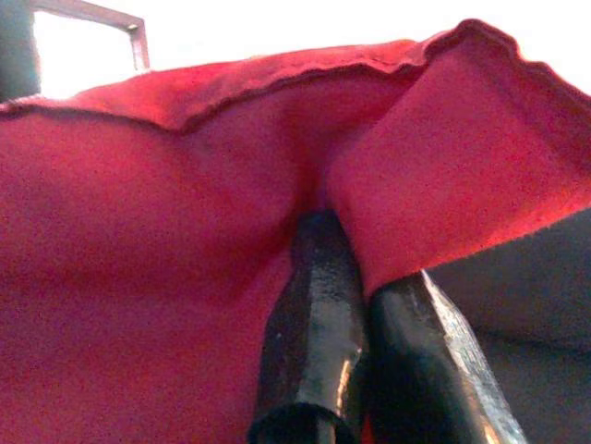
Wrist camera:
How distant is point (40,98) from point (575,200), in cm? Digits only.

10.4

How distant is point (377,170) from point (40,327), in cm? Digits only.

8.6

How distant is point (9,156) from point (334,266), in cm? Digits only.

7.3

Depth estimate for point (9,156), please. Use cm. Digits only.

8.0

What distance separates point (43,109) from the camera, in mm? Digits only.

80

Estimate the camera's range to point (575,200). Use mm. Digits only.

61

